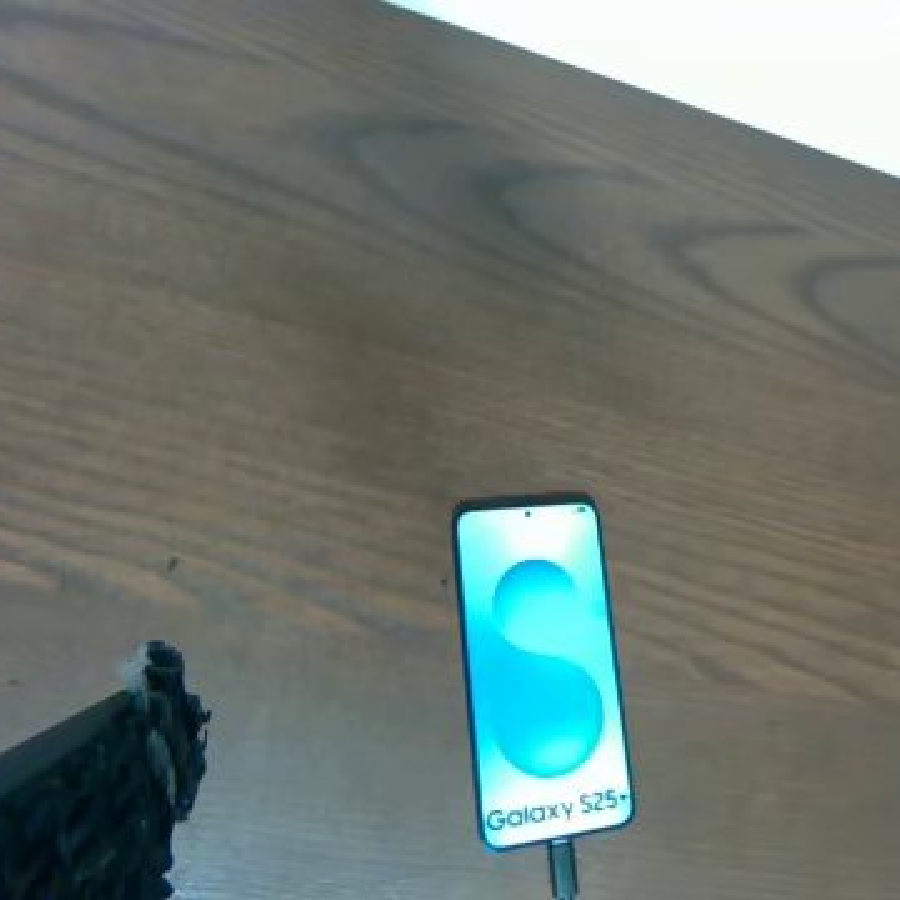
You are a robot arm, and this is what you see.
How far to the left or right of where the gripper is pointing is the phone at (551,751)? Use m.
left: 0.010 m
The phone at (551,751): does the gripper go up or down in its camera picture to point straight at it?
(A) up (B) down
(B)
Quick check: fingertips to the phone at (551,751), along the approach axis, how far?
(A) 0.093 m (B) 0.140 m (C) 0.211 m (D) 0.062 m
(C)
